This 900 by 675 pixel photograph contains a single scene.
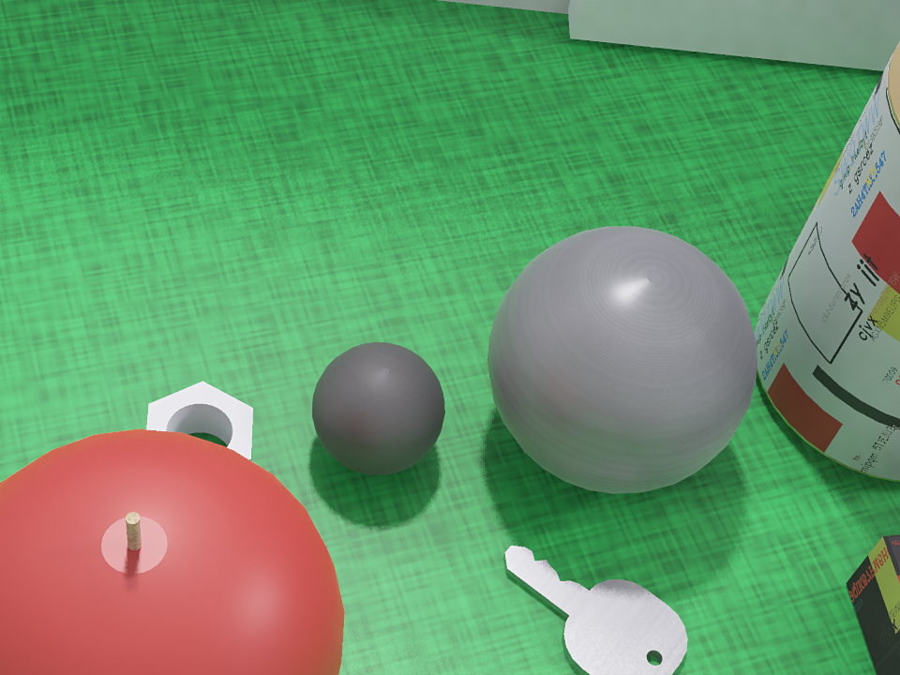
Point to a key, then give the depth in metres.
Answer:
[605,621], 0.364 metres

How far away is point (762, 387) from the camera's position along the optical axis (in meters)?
0.416

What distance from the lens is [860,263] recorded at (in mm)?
355

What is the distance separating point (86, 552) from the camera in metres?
0.275

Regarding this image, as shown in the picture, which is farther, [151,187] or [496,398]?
[151,187]

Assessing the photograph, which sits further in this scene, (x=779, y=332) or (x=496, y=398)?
(x=779, y=332)

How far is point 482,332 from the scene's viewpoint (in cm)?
41.4

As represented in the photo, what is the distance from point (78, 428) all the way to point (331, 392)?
68mm

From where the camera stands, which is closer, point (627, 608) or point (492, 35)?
point (627, 608)

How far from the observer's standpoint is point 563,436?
13.77 inches

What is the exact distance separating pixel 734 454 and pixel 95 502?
0.187m

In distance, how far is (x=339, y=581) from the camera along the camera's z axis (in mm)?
363

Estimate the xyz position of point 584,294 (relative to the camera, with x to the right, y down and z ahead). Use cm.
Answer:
(3.1, -1.0, 34.5)

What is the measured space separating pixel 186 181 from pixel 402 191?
63 millimetres

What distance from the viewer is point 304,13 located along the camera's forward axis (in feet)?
1.568

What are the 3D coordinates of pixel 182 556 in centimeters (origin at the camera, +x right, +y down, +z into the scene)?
(-5.0, 4.1, 27.8)

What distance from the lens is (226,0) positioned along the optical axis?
1.564 ft

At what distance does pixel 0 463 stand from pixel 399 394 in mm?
101
